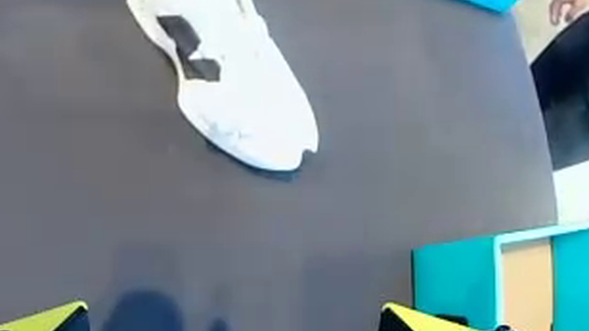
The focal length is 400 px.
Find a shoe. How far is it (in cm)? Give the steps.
Position in the image: (241, 96)
Edge pixels: (176, 73), (264, 26)
Span in pixels = √((264 - 176)² + (73 - 26)²) = 100 px
Real span ≈ 10.6 cm
Distance = focal length · real span / span in pixels = 400 · 10.6 / 100 = 42.4 cm
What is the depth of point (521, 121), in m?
0.54
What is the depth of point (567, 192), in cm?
158.2
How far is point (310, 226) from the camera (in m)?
0.43
